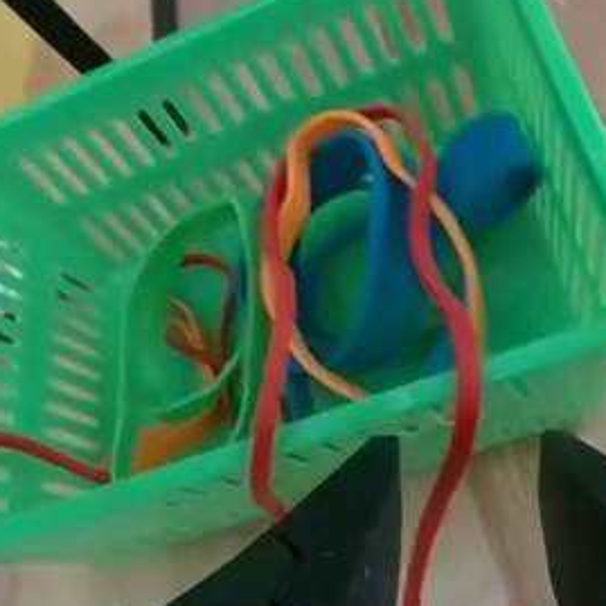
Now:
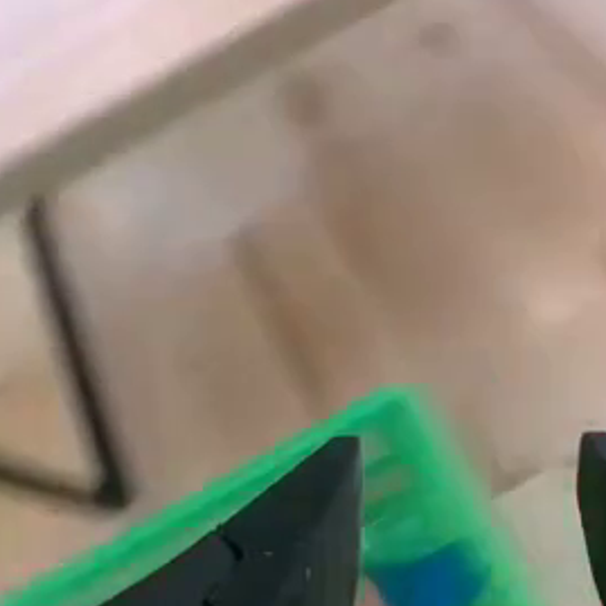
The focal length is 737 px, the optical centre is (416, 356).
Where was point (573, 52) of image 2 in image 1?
out of view
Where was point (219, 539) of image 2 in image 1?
on the gripper
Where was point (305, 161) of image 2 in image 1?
out of view
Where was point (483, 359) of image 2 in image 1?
[602, 1]
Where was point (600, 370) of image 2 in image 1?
out of view
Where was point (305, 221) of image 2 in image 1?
out of view
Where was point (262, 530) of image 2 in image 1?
on the gripper
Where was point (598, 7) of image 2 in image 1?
out of view
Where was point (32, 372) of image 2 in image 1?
[122, 24]
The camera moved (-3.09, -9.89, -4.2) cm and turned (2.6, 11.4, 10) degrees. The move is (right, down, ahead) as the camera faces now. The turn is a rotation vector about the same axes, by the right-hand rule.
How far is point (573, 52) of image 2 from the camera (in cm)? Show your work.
Match in image 1: out of view, so can't triangulate
Depth by eye: about 31.3 cm
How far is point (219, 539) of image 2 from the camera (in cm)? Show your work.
Match in image 1: it moves with the camera, so can't triangulate
Depth by eye: about 7.2 cm
